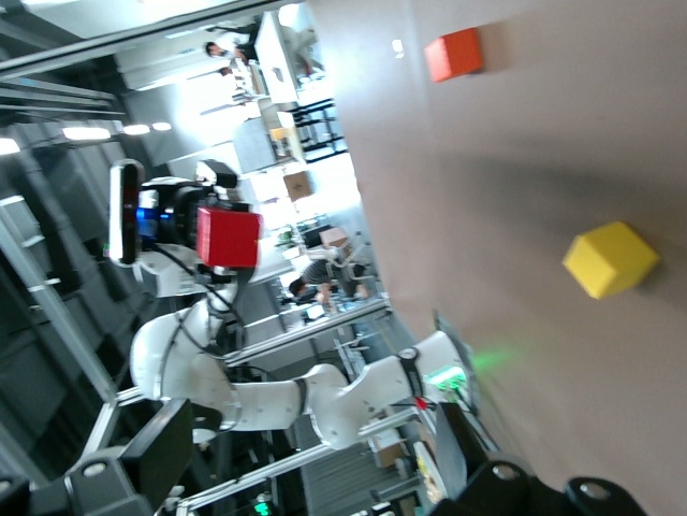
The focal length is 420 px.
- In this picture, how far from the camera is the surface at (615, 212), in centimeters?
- approximately 41.2 centimeters
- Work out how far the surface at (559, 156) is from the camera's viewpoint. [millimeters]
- approximately 461 millimeters
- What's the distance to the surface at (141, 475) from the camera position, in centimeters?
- approximately 11.3 centimeters
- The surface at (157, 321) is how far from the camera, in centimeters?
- approximately 79.7 centimeters
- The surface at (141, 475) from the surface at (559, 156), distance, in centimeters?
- approximately 48.9 centimeters
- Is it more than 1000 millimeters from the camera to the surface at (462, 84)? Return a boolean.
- false
